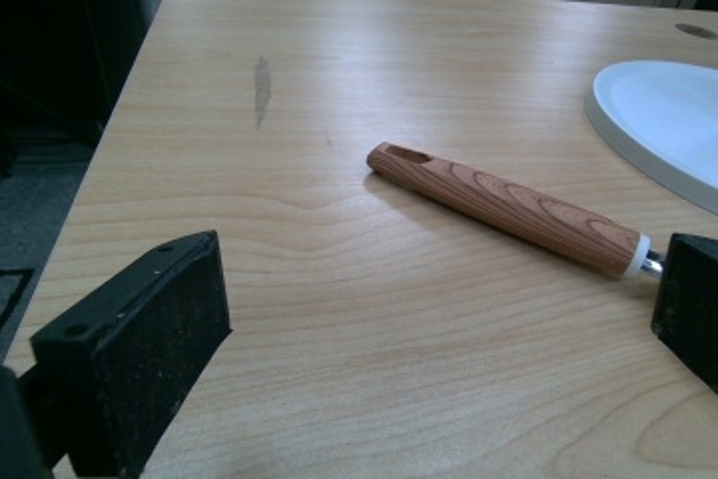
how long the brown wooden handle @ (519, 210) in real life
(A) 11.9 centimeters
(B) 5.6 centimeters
(A)

